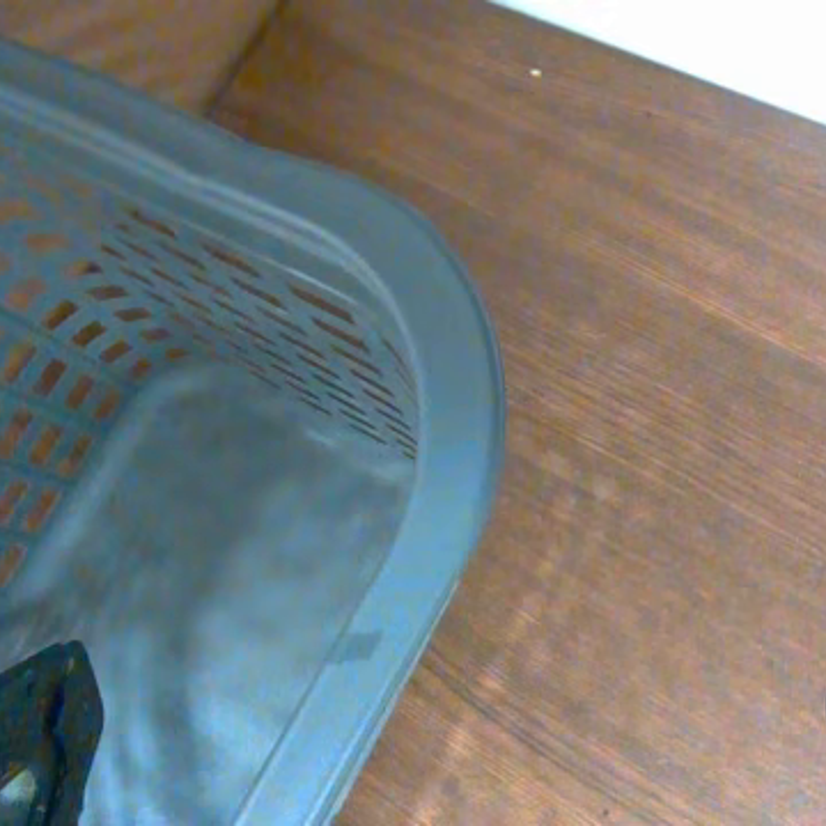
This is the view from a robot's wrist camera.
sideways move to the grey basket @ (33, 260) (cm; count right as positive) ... -20.2
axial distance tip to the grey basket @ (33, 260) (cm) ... 26.6
